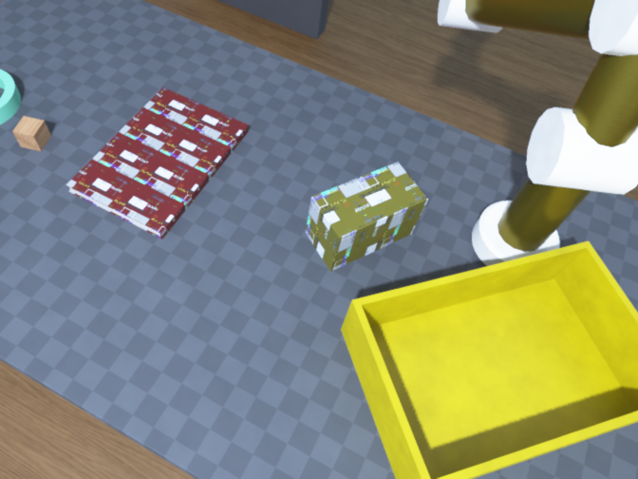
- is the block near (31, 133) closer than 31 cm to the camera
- No
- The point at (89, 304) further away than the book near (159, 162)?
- No
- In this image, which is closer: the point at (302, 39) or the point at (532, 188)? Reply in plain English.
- Between the point at (302, 39) and the point at (532, 188), the one more in the foreground is the point at (532, 188).
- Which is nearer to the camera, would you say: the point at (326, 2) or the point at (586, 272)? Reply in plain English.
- Between the point at (326, 2) and the point at (586, 272), the one more in the foreground is the point at (586, 272).
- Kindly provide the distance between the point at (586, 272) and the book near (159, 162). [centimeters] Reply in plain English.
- Straight-line distance, the point at (586, 272) to the book near (159, 162): 54 cm.
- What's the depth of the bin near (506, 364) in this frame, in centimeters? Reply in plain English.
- Looking through the camera, the bin near (506, 364) is about 60 cm away.
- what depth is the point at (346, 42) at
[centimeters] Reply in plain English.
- From the lens, the point at (346, 42) is about 205 cm away.
